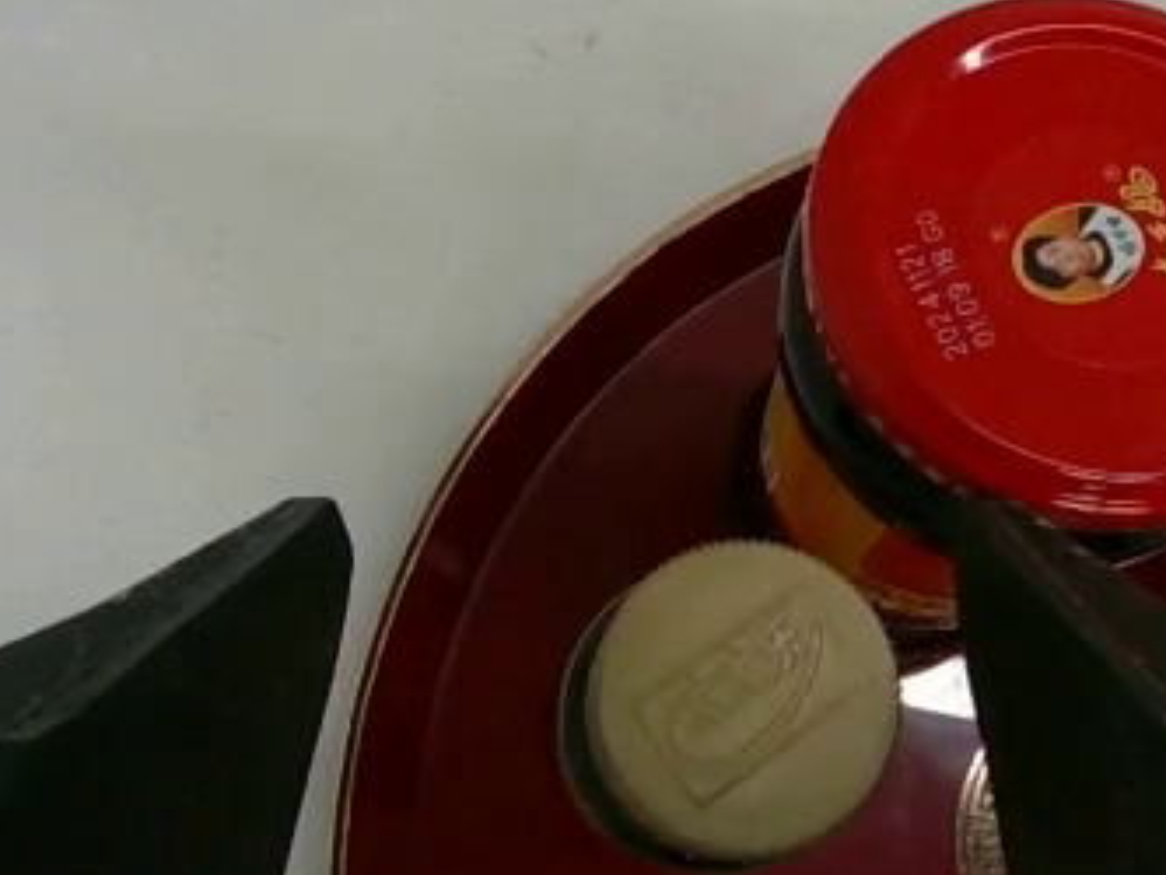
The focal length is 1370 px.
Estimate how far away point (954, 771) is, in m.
0.27
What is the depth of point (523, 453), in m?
0.27
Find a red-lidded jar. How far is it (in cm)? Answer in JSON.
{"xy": [1083, 281], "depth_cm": 15.4}
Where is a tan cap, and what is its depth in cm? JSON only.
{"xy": [740, 694], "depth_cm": 12.3}
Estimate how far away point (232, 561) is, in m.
0.12
